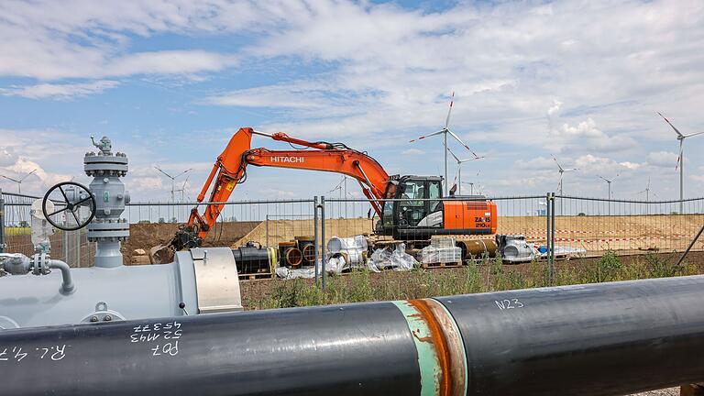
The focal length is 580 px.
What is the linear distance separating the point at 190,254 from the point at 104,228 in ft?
2.60

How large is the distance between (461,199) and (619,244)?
780 cm

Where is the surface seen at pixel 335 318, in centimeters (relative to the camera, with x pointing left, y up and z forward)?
(6, -47, 226)

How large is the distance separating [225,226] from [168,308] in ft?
70.1

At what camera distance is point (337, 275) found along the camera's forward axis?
29.3ft

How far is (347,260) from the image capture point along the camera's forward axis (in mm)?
11500

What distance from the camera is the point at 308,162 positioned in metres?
14.6

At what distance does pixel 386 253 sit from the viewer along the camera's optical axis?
40.2ft

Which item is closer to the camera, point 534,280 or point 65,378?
point 65,378

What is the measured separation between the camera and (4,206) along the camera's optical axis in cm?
610

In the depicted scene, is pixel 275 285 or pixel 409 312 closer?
pixel 409 312

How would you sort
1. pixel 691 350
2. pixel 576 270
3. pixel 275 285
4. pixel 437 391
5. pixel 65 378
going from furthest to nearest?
pixel 576 270 > pixel 275 285 > pixel 691 350 > pixel 437 391 > pixel 65 378

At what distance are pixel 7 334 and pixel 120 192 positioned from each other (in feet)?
7.65

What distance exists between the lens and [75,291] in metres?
3.39

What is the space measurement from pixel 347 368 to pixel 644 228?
20801 millimetres

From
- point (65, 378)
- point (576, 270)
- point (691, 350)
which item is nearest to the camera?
point (65, 378)

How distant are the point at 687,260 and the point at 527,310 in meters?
11.1

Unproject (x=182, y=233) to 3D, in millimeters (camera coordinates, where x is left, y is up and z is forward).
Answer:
(3846, -802, 13109)

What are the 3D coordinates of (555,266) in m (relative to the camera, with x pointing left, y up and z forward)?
(-4.15, -1.39, 11.74)

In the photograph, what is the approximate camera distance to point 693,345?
8.75ft

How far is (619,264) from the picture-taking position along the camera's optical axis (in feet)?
28.9

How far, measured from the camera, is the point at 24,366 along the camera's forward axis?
1.84 metres

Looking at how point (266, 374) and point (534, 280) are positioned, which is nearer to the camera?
point (266, 374)
